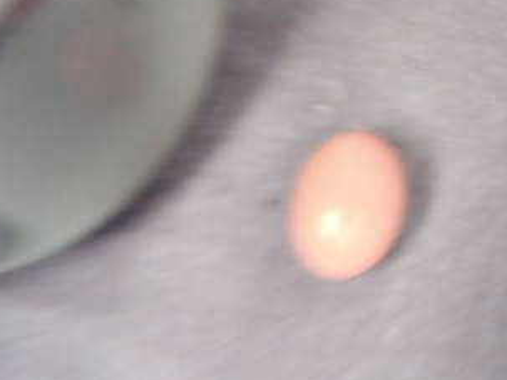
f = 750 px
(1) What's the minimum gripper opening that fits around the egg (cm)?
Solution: 4.6 centimetres
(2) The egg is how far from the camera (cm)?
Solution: 28.9 centimetres
